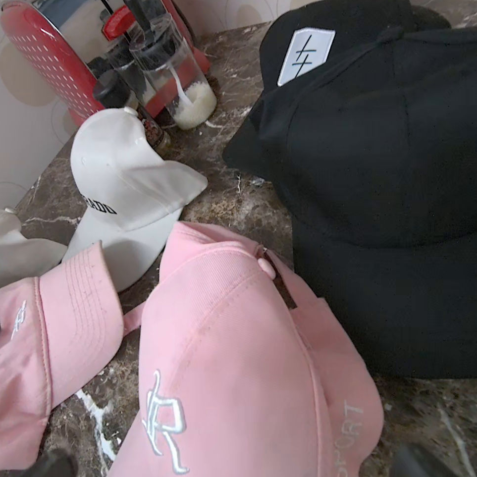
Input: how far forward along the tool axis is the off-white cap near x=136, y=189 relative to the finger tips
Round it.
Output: In the pointing direction, the distance still to close between the jaws and the off-white cap near x=136, y=189 is 0.27 m.
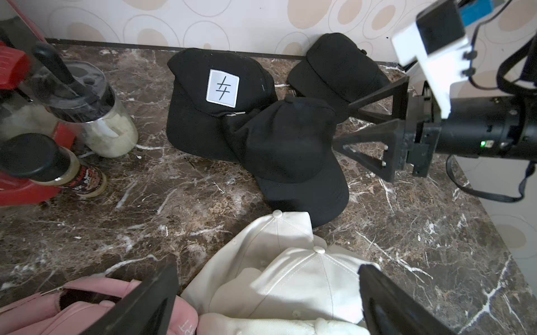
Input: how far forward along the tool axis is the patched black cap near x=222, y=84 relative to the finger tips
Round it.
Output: In the pointing direction, the distance still to close between the jaws and the patched black cap near x=222, y=84 is 0.27 m.
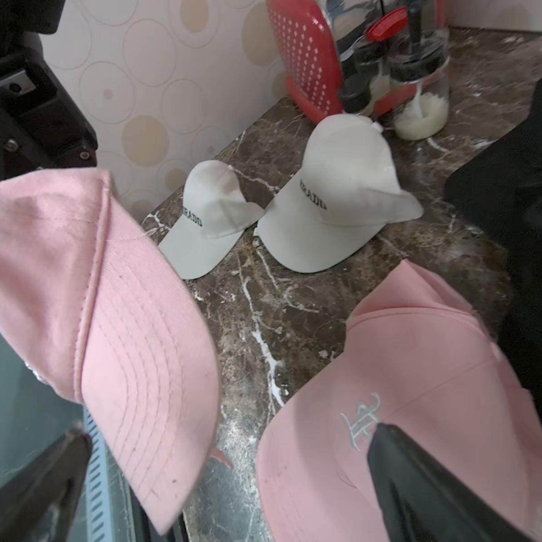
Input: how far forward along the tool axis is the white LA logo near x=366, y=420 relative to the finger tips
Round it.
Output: In the pointing direction, the distance still to close between the jaws and the white LA logo near x=366, y=420 is 0.09 m.
